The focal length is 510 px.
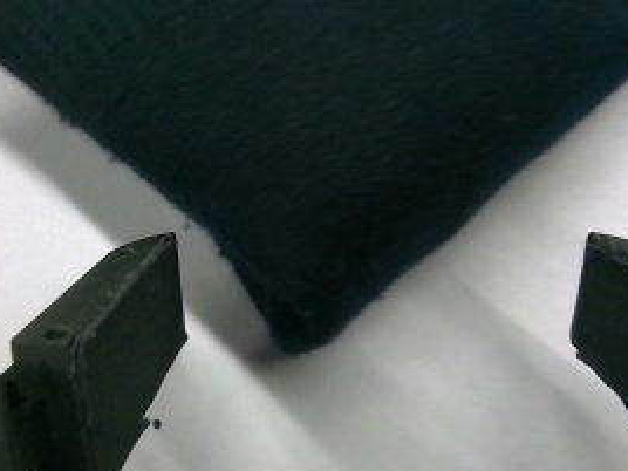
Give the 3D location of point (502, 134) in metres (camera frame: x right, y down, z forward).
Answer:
(0.044, -0.024, 0.117)

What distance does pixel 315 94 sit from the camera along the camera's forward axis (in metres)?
0.113

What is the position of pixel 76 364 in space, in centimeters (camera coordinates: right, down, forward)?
(-2.8, 1.5, 6.2)

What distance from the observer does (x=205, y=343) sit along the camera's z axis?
11.9 centimetres

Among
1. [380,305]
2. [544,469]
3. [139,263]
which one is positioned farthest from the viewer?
[380,305]

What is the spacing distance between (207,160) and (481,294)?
7.1 cm

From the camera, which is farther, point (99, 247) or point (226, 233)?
point (99, 247)

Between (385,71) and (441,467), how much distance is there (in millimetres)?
86

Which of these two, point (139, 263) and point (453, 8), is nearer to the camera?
point (139, 263)

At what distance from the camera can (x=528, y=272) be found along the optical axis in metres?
0.123

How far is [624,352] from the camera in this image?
79mm

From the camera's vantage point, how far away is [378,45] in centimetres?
12.0

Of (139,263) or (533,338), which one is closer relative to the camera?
(139,263)

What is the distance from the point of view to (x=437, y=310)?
4.71 inches

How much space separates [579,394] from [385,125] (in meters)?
0.072

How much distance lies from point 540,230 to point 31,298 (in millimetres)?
129

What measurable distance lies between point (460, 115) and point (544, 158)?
4.3cm

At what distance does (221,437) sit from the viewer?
0.108 m

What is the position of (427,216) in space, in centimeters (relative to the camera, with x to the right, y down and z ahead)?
(2.5, -0.4, 11.2)

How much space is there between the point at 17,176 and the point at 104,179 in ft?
0.084

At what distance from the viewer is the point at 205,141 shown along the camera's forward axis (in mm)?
109

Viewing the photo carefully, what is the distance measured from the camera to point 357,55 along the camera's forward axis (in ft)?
0.388

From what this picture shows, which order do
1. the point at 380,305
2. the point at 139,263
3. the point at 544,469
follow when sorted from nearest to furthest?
1. the point at 139,263
2. the point at 544,469
3. the point at 380,305
